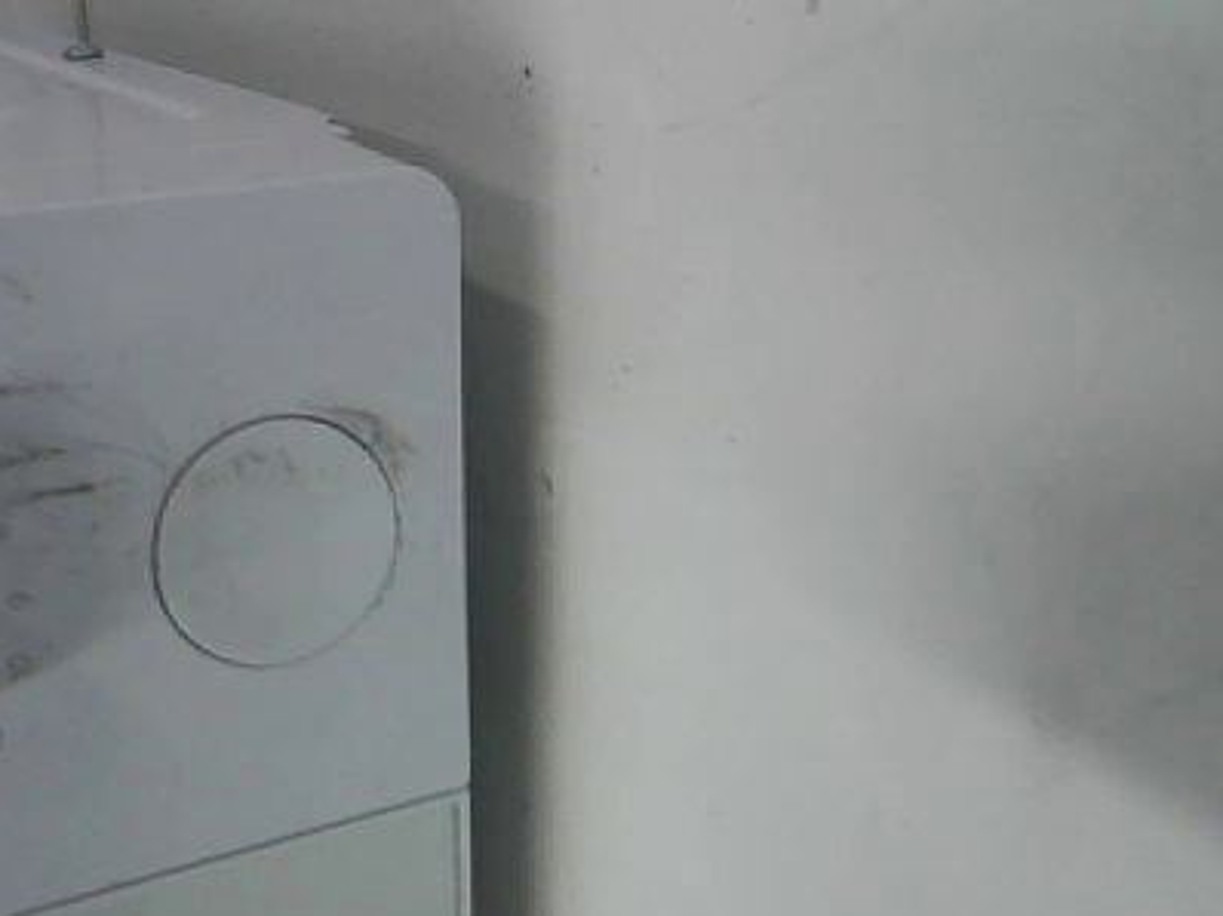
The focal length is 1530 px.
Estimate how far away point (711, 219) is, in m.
0.180
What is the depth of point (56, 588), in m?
0.195
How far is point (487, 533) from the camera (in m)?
0.251
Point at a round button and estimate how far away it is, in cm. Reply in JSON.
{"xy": [281, 545], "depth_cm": 20.6}
